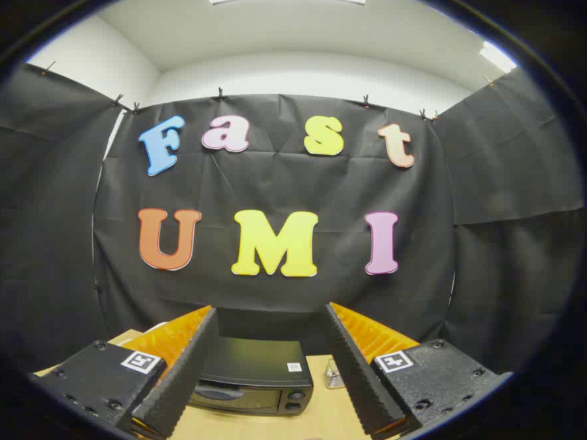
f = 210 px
depth at the black box-shaped toaster oven at (249, 377): 13 inches
the black cloth wall at (272, 182) camera distance: 35 inches
the point at (165, 313) vs the point at (247, 92) closest: the point at (165, 313)
distance from camera to the point at (202, 294): 30 inches
the point at (324, 162) distance from lens: 36 inches
the point at (388, 221) depth from viewpoint: 34 inches
the black box-shaped toaster oven at (249, 377) ↔ the black cloth wall at (272, 182) distance: 31 inches
